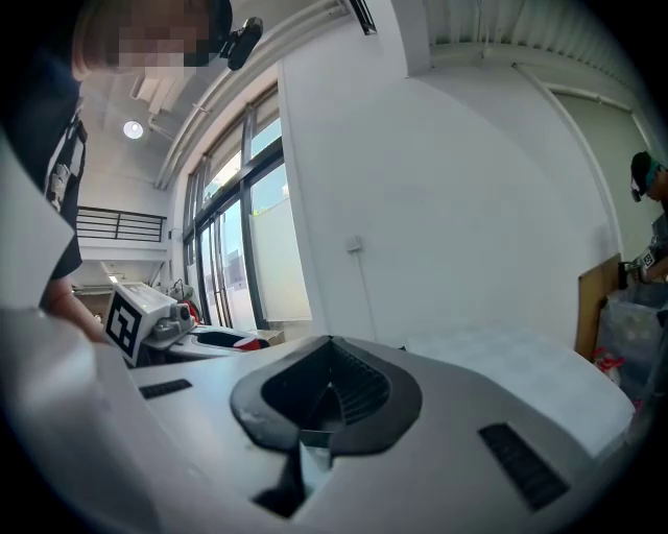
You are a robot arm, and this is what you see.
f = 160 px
depth of point (248, 329) (cm)	175.2
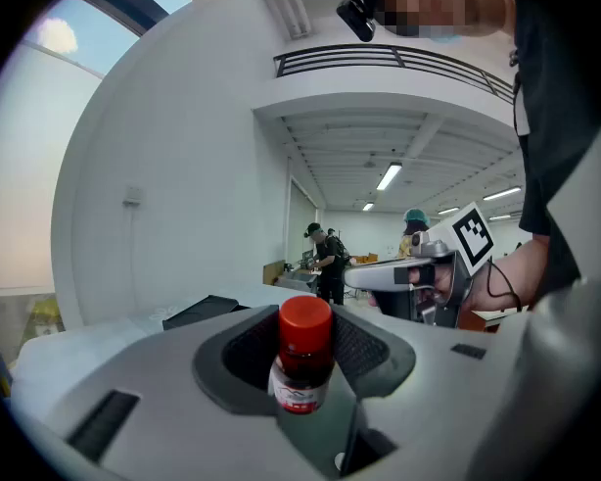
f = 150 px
depth of point (323, 138) (cm)	199.3
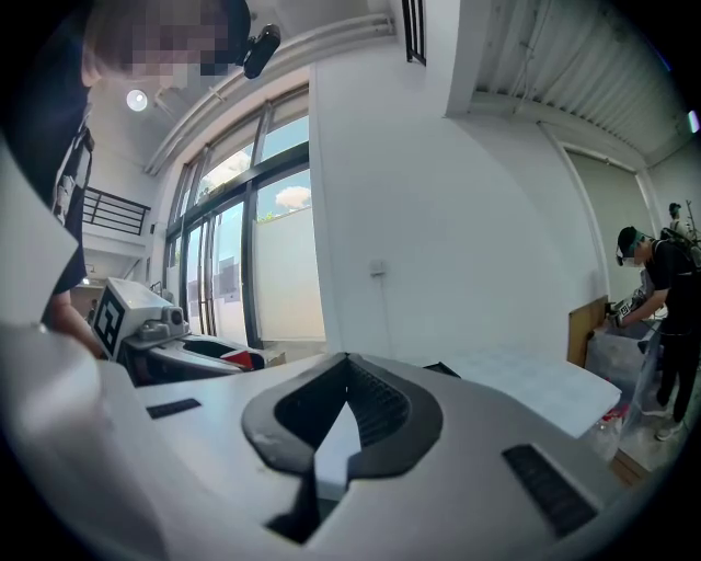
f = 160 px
depth of point (371, 273) (cm)	97.3
